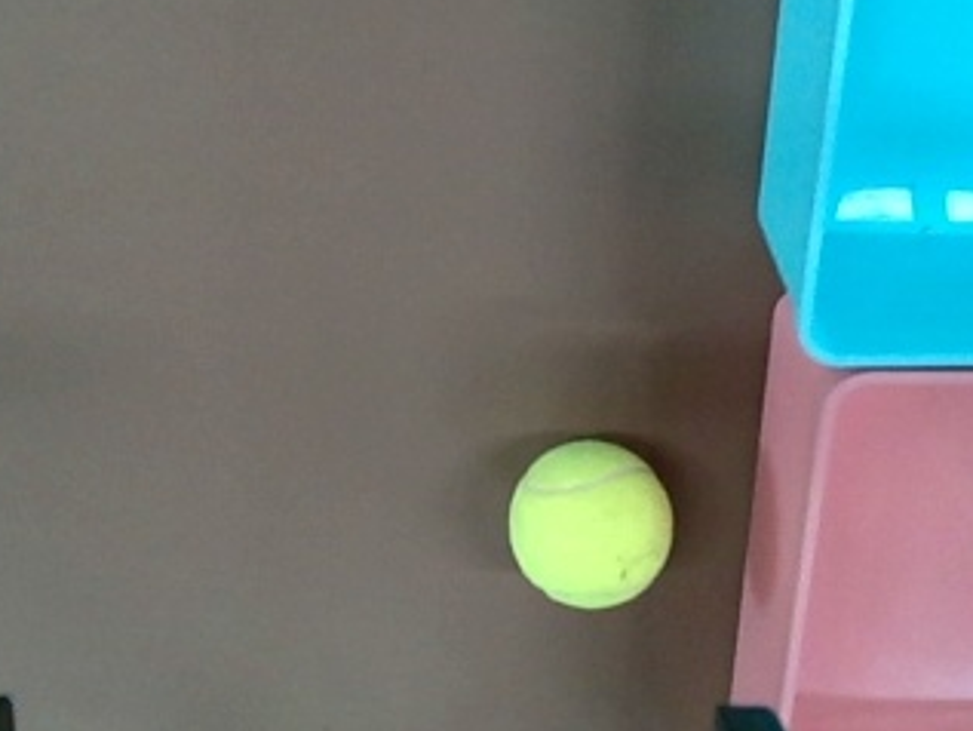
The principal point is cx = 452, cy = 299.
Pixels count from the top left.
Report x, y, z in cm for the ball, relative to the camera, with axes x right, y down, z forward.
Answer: (5.4, 8.8, 46.6)
